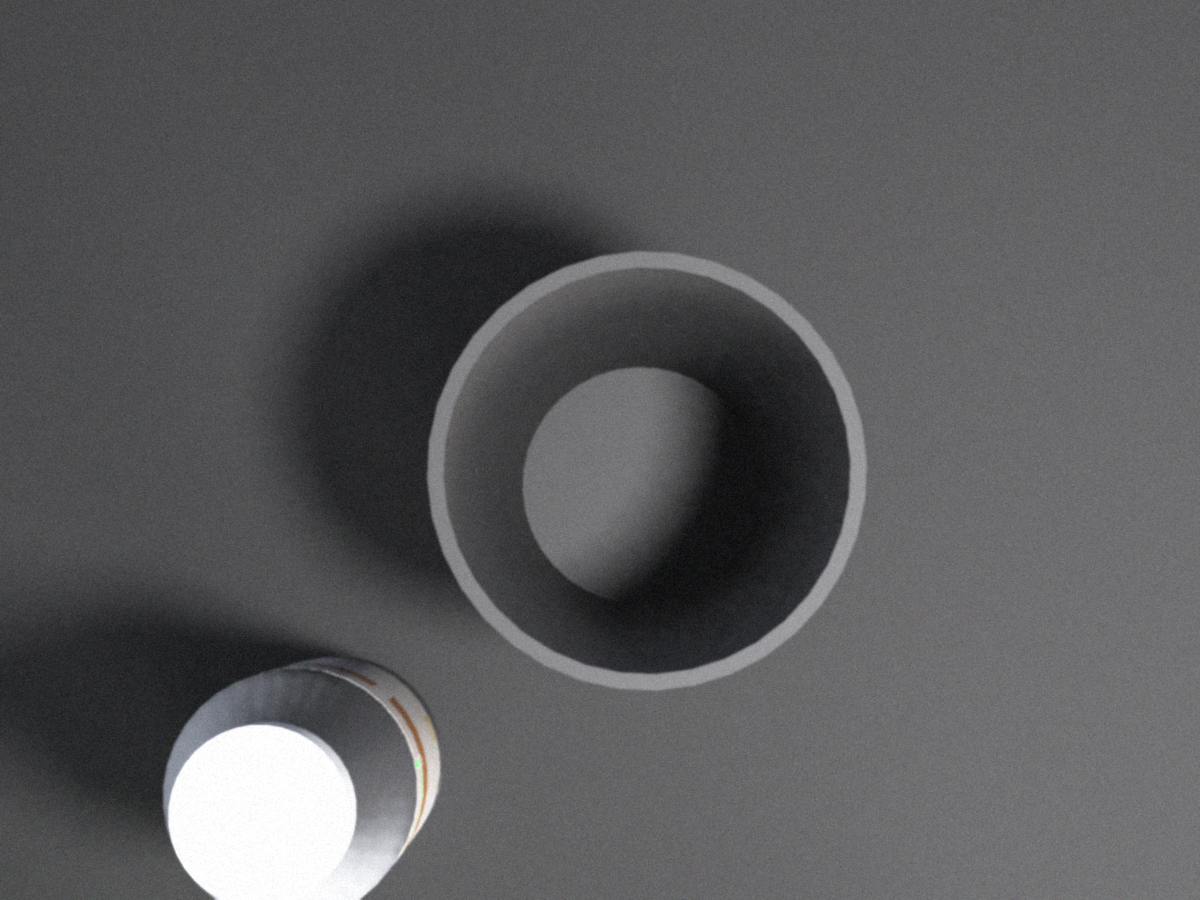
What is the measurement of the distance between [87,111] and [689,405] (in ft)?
0.481

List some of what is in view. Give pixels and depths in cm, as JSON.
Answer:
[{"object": "cup", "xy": [647, 470], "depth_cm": 61.2}]

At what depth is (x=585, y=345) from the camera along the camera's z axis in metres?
0.582

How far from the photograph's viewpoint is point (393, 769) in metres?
0.508

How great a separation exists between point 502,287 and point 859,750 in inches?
5.00

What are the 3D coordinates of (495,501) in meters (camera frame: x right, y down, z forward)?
(-0.021, 0.010, 0.577)

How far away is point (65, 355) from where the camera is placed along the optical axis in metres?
0.618

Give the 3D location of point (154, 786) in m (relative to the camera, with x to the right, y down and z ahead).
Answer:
(-0.096, 0.073, 0.613)

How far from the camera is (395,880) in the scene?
61.2cm

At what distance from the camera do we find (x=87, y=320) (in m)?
0.618

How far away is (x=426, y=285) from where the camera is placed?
61.8cm

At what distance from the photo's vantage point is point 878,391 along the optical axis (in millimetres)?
617

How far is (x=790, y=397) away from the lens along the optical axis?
0.561 meters

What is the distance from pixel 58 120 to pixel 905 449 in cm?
19.8
